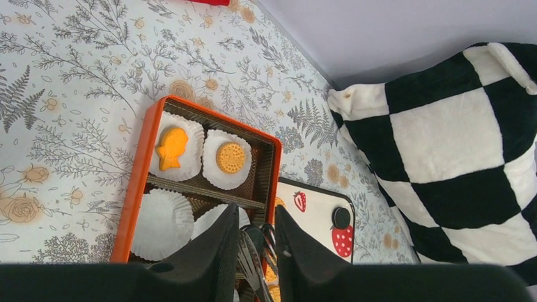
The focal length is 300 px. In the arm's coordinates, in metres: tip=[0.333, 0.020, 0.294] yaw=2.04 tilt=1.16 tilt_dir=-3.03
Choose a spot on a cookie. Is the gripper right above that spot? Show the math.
Cookie: at (230, 159)
Where the gripper would land: (115, 212)
Gap right in the image ≈ 0.156 m
Gap up in the image ≈ 0.084 m
Image right, in the arm's axes = (cos(yaw), sin(yaw)) = (cos(2.04), sin(2.04)) = (-0.452, 0.892)
Image up, in the arm's axes = (-sin(yaw), cos(yaw)) = (-0.892, -0.452)
Move = gap right * image right + gap up * image up = 0.156 * (-0.452, 0.892) + 0.084 * (-0.892, -0.452) = (-0.145, 0.101) m
Goal = tip + move = (0.333, 0.020) + (-0.145, 0.101) = (0.188, 0.121) m
Distance to move = sqrt((-0.145)^2 + 0.101^2) = 0.177 m
Lined up (within 0.02 m)? 0.177 >= 0.02, so no
